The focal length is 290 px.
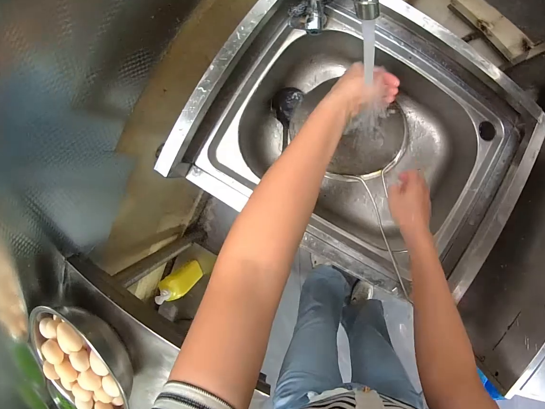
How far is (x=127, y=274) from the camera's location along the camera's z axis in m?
0.671

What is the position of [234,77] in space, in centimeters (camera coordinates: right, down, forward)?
(-7.3, -21.4, 46.3)

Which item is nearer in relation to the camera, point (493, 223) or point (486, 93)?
point (493, 223)

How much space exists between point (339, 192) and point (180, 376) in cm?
52.4

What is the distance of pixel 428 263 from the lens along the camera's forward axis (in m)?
0.342

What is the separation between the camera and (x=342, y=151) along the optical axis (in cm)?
50.5

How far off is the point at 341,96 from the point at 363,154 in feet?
0.645

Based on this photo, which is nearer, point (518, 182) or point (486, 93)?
point (518, 182)

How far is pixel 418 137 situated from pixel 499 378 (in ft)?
1.754

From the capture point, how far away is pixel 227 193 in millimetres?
510

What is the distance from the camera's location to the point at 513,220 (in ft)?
1.329

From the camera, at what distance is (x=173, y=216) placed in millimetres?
1016

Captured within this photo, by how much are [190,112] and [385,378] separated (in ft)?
2.095

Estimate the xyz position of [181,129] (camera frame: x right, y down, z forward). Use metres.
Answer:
(-0.147, -0.116, 0.436)

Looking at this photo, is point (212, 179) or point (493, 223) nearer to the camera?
point (493, 223)

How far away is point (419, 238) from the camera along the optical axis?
0.360 metres

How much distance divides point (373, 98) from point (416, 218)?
0.584 feet

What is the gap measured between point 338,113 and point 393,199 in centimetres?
17.8

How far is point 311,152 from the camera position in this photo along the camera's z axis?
1.000ft

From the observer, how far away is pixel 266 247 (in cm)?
27.8

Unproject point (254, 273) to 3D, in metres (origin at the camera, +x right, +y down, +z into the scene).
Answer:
(-0.018, 0.064, 0.269)
